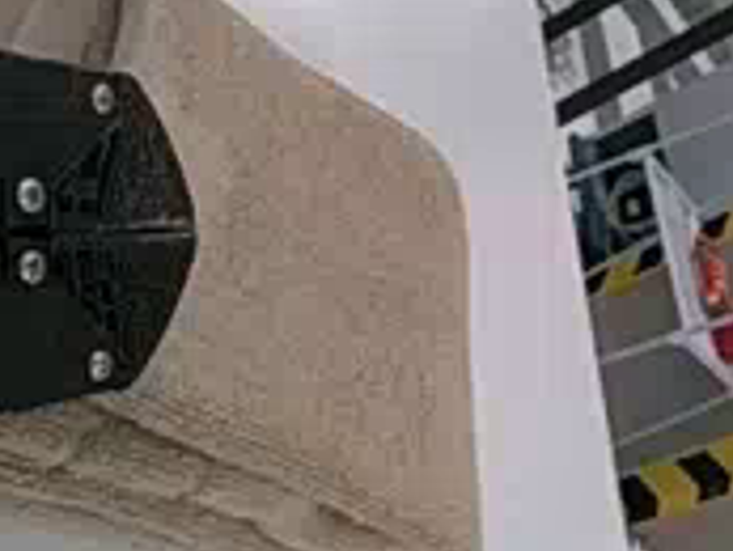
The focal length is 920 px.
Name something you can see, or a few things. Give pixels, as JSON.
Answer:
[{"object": "towel", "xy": [319, 273]}]

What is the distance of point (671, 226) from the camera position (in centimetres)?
204.7

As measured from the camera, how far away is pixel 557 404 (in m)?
0.461

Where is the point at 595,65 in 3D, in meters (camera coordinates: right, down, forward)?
(1.018, -0.932, 3.949)

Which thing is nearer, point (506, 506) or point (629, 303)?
point (506, 506)

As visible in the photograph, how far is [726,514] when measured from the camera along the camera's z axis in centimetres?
216.0

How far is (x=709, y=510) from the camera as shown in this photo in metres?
2.141

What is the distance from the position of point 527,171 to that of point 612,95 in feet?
5.657

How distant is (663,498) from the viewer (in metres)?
2.147

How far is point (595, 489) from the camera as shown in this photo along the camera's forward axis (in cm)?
45.2

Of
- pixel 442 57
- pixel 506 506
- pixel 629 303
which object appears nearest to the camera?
pixel 506 506

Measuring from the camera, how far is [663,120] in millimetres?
2639

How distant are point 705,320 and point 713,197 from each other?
578 millimetres

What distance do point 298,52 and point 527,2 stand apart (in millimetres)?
346

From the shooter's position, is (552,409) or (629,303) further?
(629,303)

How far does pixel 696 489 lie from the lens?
2.101m

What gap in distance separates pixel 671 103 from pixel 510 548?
2.518 metres

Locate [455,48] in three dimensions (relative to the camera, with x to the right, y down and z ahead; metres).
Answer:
(0.055, -0.137, 0.549)
